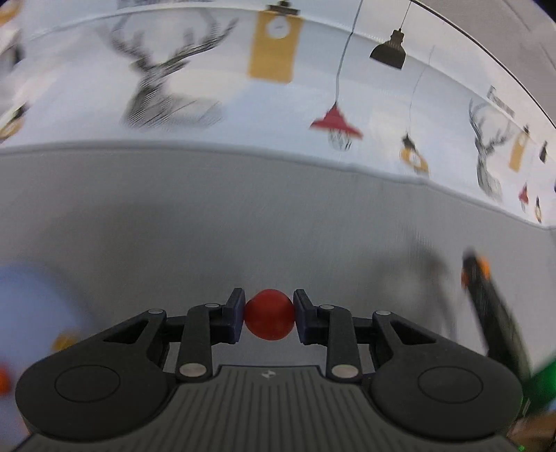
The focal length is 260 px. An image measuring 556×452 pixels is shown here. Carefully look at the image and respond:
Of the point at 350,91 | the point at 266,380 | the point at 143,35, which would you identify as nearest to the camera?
the point at 266,380

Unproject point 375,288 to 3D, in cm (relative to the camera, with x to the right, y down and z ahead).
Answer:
(10.8, 6.0, 25.0)

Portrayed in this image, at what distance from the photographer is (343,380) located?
0.183 feet

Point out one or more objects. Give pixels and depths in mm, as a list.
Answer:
- small red fruit [269,312]: 129 mm

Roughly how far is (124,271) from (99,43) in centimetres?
31.5

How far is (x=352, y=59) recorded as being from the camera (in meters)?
0.288

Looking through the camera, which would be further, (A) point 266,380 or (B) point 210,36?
(B) point 210,36

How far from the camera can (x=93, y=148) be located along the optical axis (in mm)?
224

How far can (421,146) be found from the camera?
0.353 meters

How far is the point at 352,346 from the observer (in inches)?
2.82

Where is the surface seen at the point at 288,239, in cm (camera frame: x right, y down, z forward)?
(1.6, 0.7, 24.6)

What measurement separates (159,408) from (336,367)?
46 mm

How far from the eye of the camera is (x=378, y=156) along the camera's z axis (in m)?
0.315

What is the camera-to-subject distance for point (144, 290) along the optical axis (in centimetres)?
19.8

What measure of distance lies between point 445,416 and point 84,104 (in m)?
0.397

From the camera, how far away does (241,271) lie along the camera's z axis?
0.737 ft

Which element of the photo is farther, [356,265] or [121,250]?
[356,265]

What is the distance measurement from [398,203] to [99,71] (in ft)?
1.447
